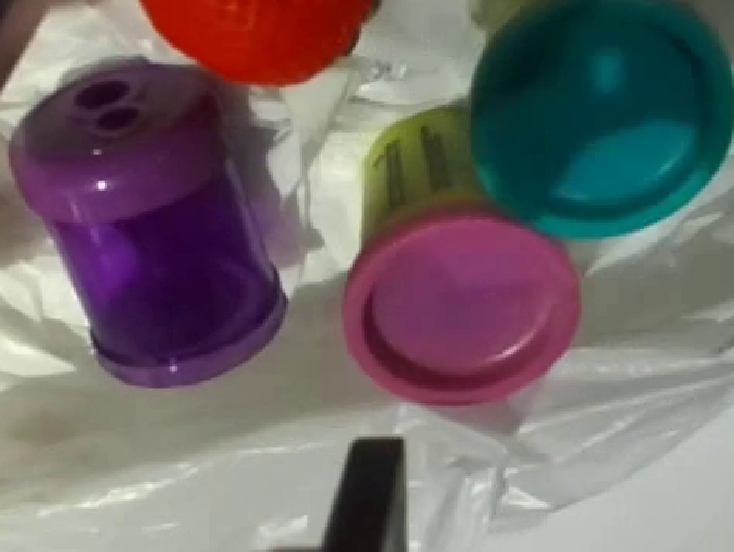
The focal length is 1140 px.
Compared to the purple sharpener, is the teal-lidded tub near (604, 112) down or up on screen? Return JSON.
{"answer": "up"}
To bring the teal-lidded tub near (604, 112) to the pink-lidded tub near (462, 309), should the robot move it toward the left or the right side of the image? Return JSON.
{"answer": "left"}
Express, in the camera's frame, the shift needed to bring the pink-lidded tub near (462, 309) to the location of the purple sharpener near (155, 239): left/right, up/down, forward/back. Give it in meters. Positive means right and up and forward. Return JSON.
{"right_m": -0.064, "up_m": 0.015, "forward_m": 0.005}
is a 0.091 m opening between the fingers wide enough for the purple sharpener? Return JSON.
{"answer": true}
